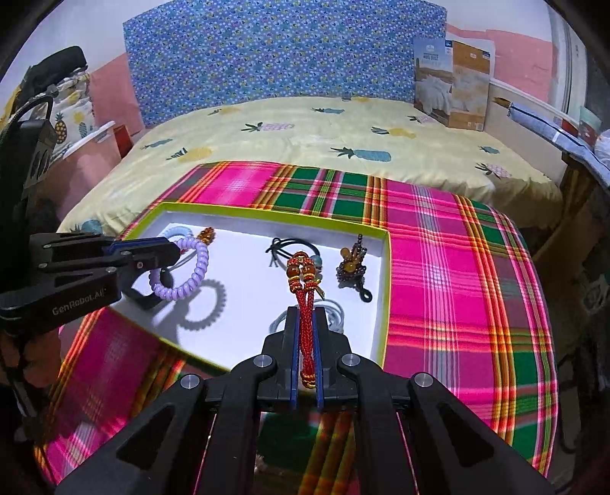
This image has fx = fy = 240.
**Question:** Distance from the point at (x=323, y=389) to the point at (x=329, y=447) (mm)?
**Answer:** 95

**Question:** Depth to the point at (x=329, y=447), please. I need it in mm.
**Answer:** 115

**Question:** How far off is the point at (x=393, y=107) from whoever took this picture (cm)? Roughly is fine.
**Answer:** 106

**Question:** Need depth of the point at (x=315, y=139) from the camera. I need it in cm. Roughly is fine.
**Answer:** 67

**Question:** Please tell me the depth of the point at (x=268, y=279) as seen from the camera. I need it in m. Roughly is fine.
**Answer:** 0.21

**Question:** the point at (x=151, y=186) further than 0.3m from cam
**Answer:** yes

